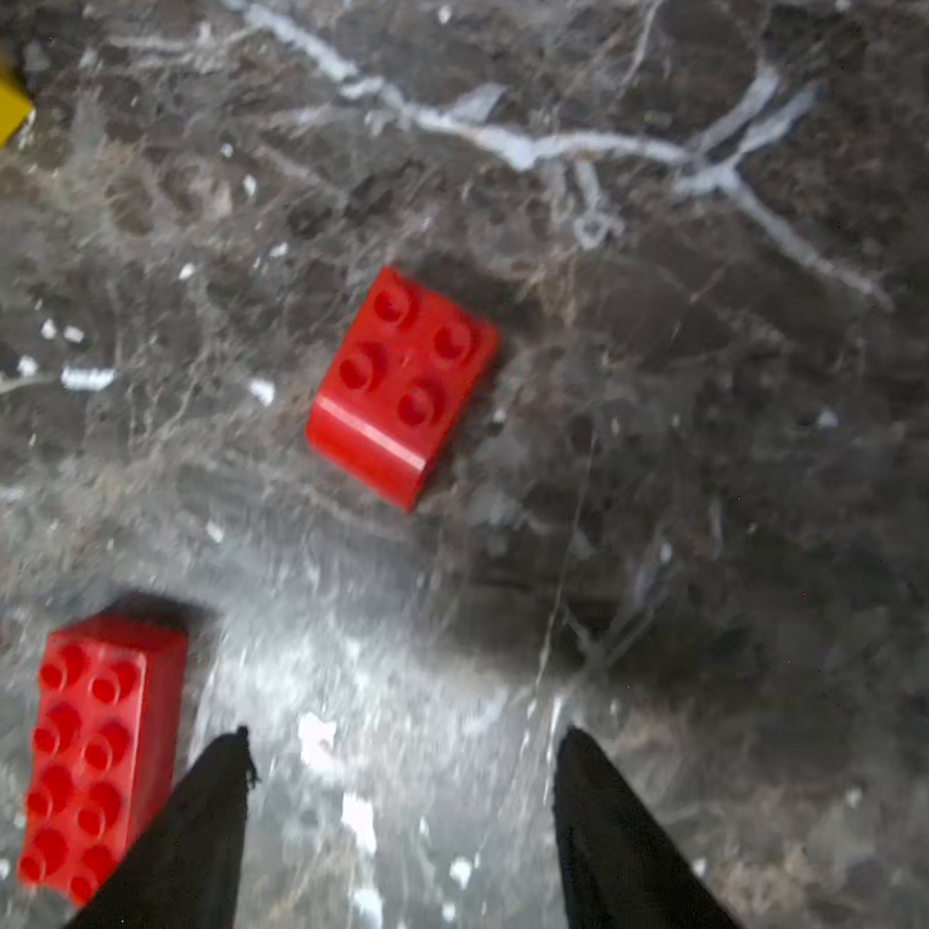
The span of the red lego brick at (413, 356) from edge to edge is 31 millimetres.
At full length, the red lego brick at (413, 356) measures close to 46 millimetres.
